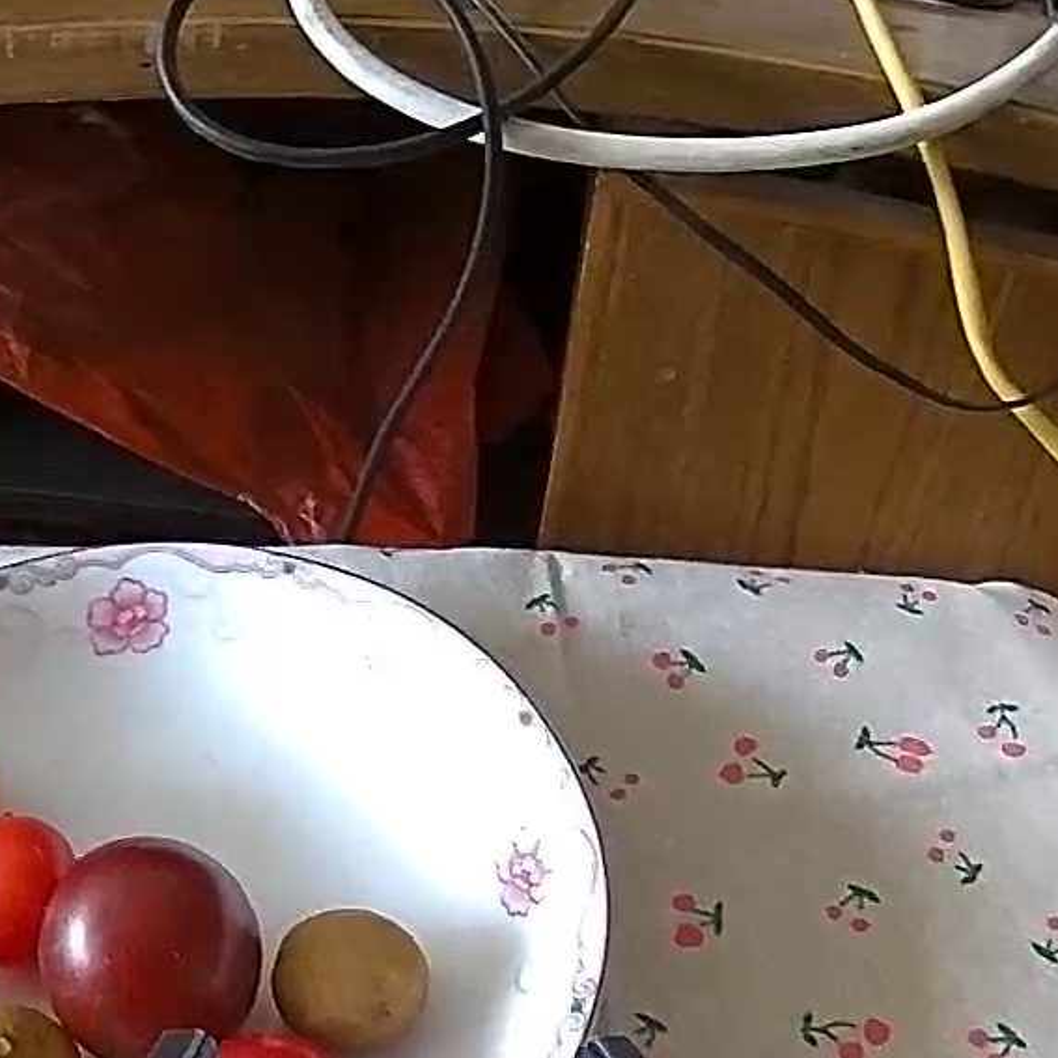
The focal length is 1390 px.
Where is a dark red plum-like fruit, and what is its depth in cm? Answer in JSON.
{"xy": [150, 950], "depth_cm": 22.7}
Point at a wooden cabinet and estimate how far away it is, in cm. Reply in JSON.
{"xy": [28, 32], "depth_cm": 25.9}
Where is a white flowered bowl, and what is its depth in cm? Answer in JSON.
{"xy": [327, 704], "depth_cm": 29.4}
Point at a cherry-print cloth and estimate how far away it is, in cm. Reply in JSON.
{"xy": [887, 835], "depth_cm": 29.1}
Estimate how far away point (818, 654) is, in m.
0.32
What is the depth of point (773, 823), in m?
0.29
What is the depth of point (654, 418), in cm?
32.4
